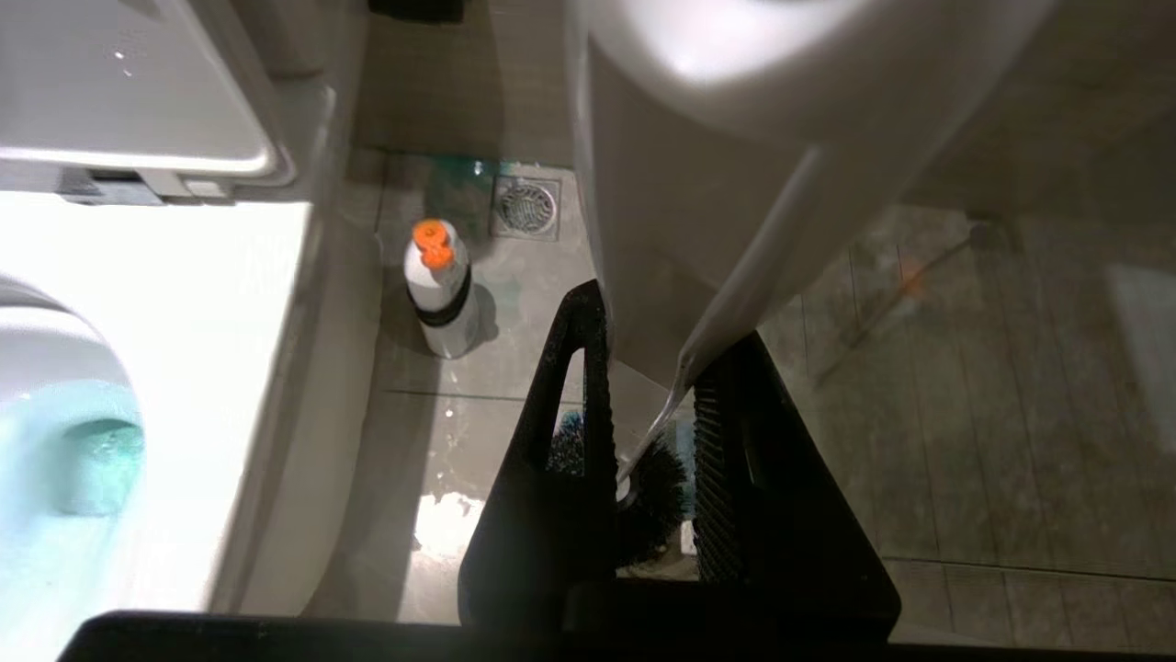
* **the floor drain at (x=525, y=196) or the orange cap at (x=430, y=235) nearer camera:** The orange cap.
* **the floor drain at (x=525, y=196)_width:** 0.094 meters.
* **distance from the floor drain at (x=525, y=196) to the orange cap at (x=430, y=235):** 0.346 meters.
